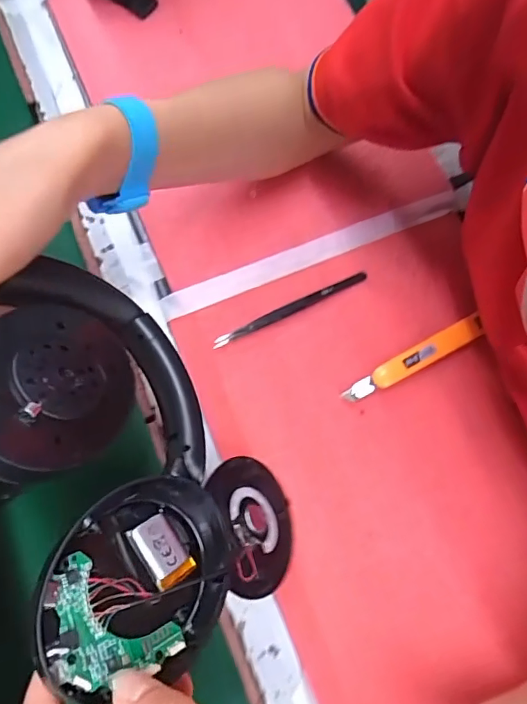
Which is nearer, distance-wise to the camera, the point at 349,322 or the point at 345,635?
the point at 345,635

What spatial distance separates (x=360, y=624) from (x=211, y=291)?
0.859 feet

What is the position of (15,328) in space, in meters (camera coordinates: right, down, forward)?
(-0.110, -0.010, 0.216)

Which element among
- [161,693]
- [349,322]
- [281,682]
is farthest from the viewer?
[349,322]

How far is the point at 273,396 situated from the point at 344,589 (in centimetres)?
14.1

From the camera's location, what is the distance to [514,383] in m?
0.36

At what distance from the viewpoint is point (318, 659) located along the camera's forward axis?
12.63 inches

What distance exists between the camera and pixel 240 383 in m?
0.37

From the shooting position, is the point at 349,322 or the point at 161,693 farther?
the point at 349,322

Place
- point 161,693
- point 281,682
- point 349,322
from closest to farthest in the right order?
1. point 161,693
2. point 281,682
3. point 349,322

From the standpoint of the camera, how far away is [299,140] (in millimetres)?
367

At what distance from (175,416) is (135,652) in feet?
0.35

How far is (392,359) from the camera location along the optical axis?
37.3 cm

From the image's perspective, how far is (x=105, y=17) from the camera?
0.45m

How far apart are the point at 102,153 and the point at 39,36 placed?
329 mm

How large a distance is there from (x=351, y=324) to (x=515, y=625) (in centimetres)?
23.8

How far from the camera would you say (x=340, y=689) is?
0.32 m

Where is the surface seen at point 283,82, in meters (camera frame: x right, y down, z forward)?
(0.014, -0.187, 0.341)

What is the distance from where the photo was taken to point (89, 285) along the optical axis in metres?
0.26

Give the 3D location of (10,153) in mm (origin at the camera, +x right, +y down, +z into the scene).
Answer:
(-115, -90, 222)

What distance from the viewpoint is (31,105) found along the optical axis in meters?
0.44

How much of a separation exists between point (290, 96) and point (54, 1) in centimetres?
28.2

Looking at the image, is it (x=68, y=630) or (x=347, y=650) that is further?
(x=347, y=650)
